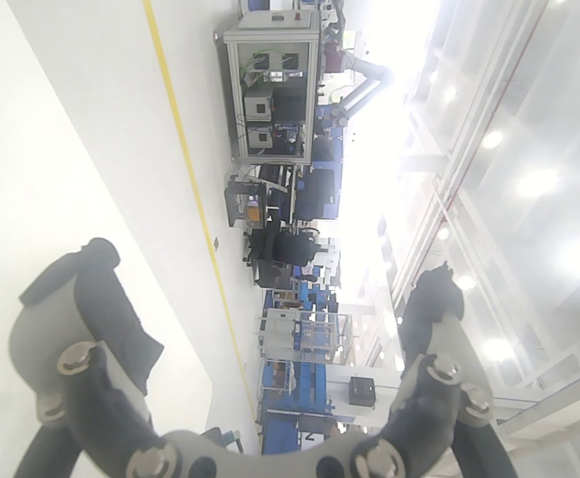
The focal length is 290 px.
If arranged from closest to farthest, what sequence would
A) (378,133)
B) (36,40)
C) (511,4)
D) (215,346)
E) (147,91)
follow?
1. (36,40)
2. (147,91)
3. (215,346)
4. (511,4)
5. (378,133)

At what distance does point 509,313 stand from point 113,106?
5.735 metres

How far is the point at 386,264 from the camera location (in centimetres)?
721.8

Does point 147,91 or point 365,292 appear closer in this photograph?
point 147,91

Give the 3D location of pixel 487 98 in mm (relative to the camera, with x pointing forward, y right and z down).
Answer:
(5434, 3301, -2333)

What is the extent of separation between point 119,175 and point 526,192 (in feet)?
17.290

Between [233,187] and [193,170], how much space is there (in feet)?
3.241

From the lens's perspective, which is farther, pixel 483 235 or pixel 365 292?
pixel 365 292

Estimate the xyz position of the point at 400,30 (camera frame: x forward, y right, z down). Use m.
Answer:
(6.581, 2.223, -4.205)

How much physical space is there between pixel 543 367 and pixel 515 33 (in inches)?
194.50

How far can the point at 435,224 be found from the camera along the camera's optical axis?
21.243ft

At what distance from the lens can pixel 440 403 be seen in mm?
75

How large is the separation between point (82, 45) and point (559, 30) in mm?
5754

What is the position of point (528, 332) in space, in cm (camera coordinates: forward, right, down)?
(449.6, 349.9, 141.7)

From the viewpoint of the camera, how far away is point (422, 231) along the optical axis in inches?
264.57

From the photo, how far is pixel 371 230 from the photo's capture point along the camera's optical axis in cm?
703.7

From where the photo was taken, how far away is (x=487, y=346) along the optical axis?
5.077m

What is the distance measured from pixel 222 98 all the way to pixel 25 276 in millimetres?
2982

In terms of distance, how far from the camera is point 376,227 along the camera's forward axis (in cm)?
713.7

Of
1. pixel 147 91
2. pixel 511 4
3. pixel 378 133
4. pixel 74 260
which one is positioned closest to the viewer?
pixel 74 260

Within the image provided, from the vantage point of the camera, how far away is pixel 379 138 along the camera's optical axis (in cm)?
654.9

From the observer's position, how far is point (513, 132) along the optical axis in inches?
195.31

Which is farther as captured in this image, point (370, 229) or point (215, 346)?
point (370, 229)
